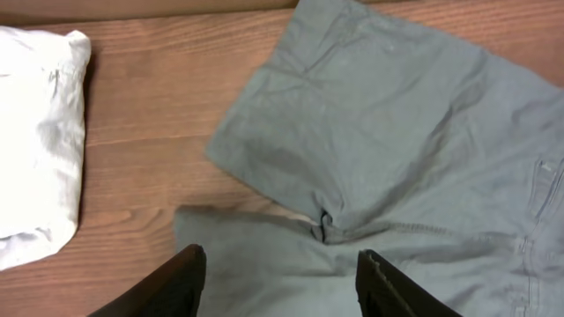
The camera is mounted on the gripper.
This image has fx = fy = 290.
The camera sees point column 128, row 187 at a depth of fourteen inches.
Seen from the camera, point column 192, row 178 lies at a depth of fourteen inches.
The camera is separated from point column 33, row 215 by twelve inches.
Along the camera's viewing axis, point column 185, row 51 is fifteen inches out.
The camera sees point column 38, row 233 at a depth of thirteen inches.
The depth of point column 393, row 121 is fifteen inches.
